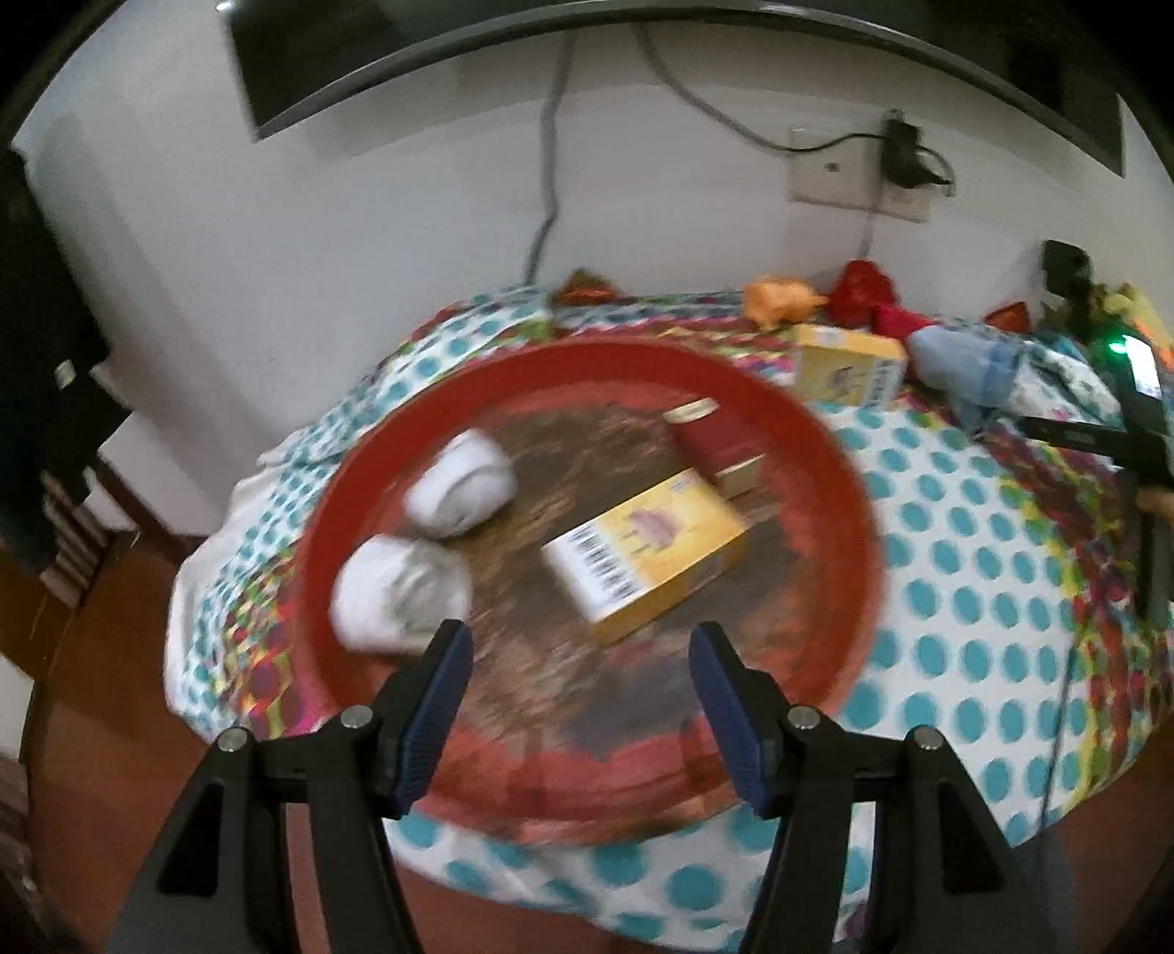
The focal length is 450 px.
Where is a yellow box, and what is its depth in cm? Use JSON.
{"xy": [633, 561], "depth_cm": 20.9}
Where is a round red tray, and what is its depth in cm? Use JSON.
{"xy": [577, 740], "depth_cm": 18.5}
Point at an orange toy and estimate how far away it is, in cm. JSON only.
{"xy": [772, 303], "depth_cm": 35.7}
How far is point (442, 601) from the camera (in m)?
0.22
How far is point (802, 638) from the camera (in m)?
0.20
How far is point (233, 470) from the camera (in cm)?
82.3
